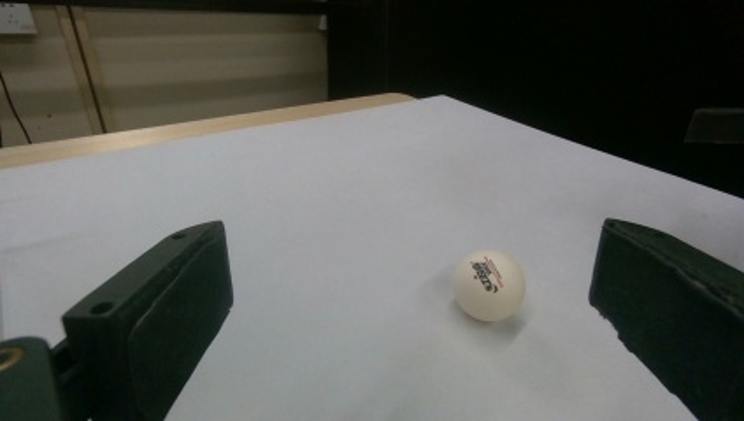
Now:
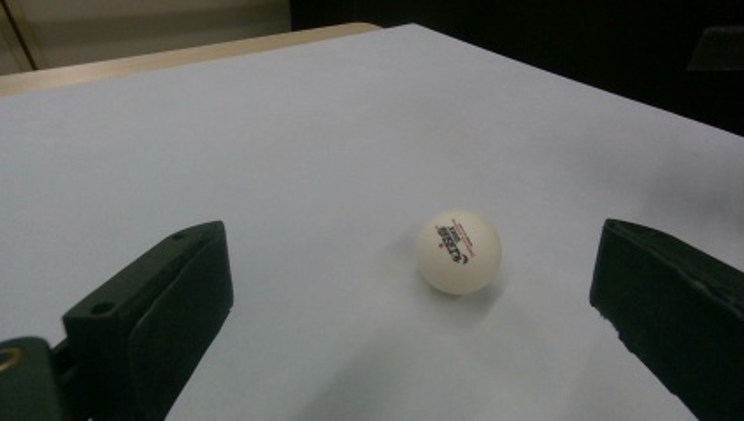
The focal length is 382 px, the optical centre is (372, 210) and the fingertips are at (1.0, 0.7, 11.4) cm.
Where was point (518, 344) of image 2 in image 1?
[542, 366]
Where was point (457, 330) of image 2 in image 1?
[486, 353]
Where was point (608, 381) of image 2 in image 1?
[624, 400]
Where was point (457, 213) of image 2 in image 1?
[488, 252]
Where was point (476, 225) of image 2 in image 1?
[505, 263]
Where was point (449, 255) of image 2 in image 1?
[482, 285]
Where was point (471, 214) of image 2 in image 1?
[500, 254]
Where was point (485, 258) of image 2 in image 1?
[512, 290]
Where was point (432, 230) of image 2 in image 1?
[467, 266]
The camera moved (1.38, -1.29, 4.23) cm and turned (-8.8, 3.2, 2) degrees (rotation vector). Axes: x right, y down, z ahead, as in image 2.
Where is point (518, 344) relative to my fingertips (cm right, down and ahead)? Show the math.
Same point in image 1: (542, 366)
Lens distortion: small
With the camera's turn undone = (542, 366) rotated by (8.8, -3.2, -2) degrees = (514, 293)
Parallax in y = 293 - 344 = -51 px
Pixels from centre = 293 - 210 = 83 px
Depth = (focal length · move down - pixels from centre · move ahead) / parallax = (382 · (-1.29) - 83 · 4.23) / (-51) = (-492.78 - 351.09) / (-51) = -843.87 / (-51) = 16.5 cm
Right of the camera = (x - centre x) · depth / focal length = (518 - 372) · 16.5 / 382 = 6.3 cm
Down from the camera = (y - centre y) · depth / focal length = (344 - 210) · 16.5 / 382 = 5.8 cm
From the fingertips = (right, down, depth) - fingertips = (6.3, 5.8, 16.5) - (1.0, 0.7, 11.4) = (5.3, 5.1, 5.1) cm
Between the fingers? no
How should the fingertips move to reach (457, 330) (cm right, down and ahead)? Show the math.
Same point in image 1: (486, 353)
Lens distortion: small
With the camera's turn undone = (486, 353) rotated by (8.8, -3.2, -2) degrees = (462, 284)
Parallax in y = 284 - 330 = -46 px
Pixels from centre = 284 - 210 = 74 px
Depth = (focal length · move down - pixels from centre · move ahead) / parallax = (382 · (-1.29) - 74 · 4.23) / (-46) = (-492.78 - 313.02) / (-46) = -805.8 / (-46) = 17.5 cm
Right of the camera = (x - centre x) · depth / focal length = (457 - 372) · 17.5 / 382 = 3.9 cm
Down from the camera = (y - centre y) · depth / focal length = (330 - 210) · 17.5 / 382 = 5.5 cm
From the fingertips = (right, down, depth) - fingertips = (3.9, 5.5, 17.5) - (1.0, 0.7, 11.4) = (2.9, 4.8, 6.1) cm
Between the fingers? no
